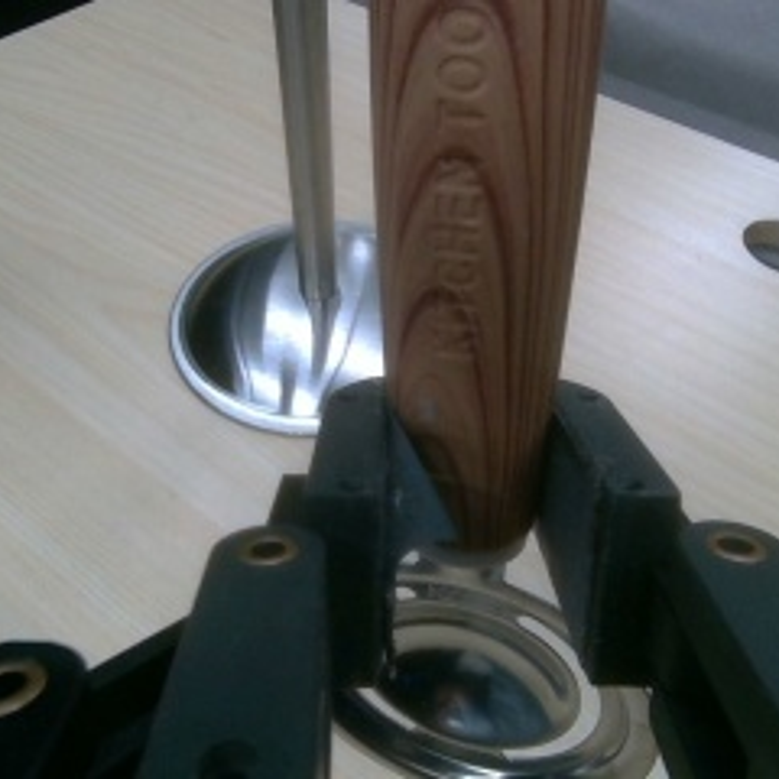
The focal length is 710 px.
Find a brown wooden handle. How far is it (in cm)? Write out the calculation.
Location: (482, 245)
Opposite edges: (381, 275), (572, 275)
Size in the image = 572 - 381 = 191 px
Real size ≈ 2.3 cm
Distance = focal length * real size / size in the image = 710 * 2.3 / 191 = 8.5 cm
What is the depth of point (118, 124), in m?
0.454
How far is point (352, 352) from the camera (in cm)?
34.1
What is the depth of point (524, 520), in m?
0.101
